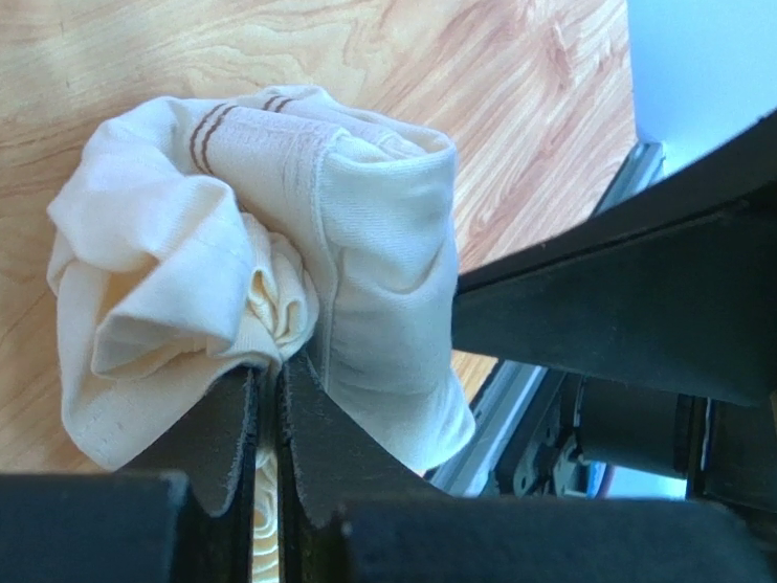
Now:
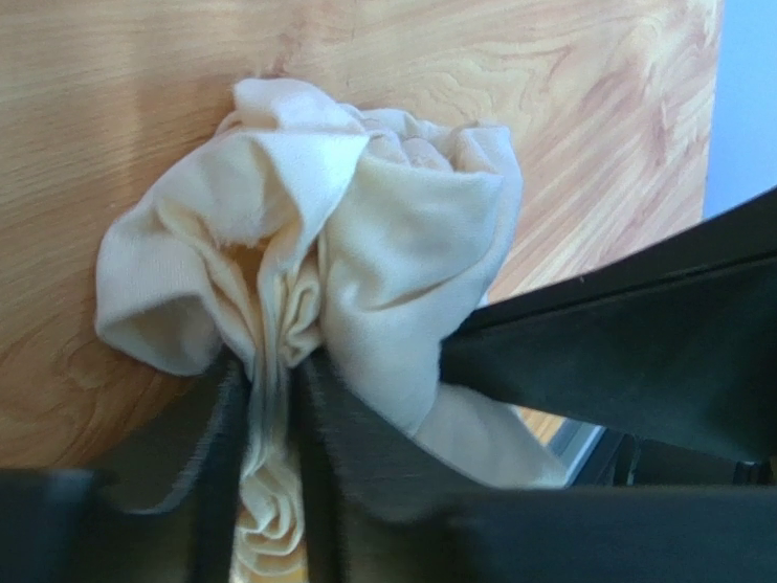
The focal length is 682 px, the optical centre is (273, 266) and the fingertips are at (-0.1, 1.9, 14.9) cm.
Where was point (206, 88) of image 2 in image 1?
out of view
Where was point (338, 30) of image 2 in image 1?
[38, 27]
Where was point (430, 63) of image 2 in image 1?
[194, 39]
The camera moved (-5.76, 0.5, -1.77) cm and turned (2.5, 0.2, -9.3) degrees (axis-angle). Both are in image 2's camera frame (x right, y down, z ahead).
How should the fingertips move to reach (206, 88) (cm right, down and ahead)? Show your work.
Match in image 1: out of view, so can't triangulate
Depth by eye ≈ 13.4 cm
Right of the camera = (x − centre x) × depth ÷ focal length = (206 − 273) × 13.4 ÷ 682 = -1.3 cm
Down from the camera = (y − centre y) × depth ÷ focal length = (88 − 266) × 13.4 ÷ 682 = -3.5 cm
Offset = (right, down, depth) − fingertips = (-1.3, -3.5, 13.4) − (-0.1, 1.9, 14.9) = (-1.2, -5.4, -1.5) cm
Between the fingers? no
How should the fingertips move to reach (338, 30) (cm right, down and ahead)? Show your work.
Match in image 1: (38, 27)
Lens distortion: small
Corrected for the turn = (38, 27) rotated by (-2.5, -0.2, 9.3) degrees = (78, 25)
Shift in x = 78 − 338 = -260 px
Pixels from centre = 78 − 273 = -195 px
Depth = (focal length × move right − pixels from centre × move ahead) ÷ shift = (682 × (-5.76) − (-195) × (-1.77)) ÷ (-260) = (-3928.32 − 345.15) ÷ (-260) = -4273.47 ÷ (-260) = 16.4 cm
Right of the camera = (x − centre x) × depth ÷ focal length = (338 − 273) × 16.4 ÷ 682 = 1.6 cm
Down from the camera = (y − centre y) × depth ÷ focal length = (30 − 266) × 16.4 ÷ 682 = -5.7 cm
Offset = (right, down, depth) − fingertips = (1.6, -5.7, 16.4) − (-0.1, 1.9, 14.9) = (1.7, -7.6, 1.5) cm
Between the fingers? no
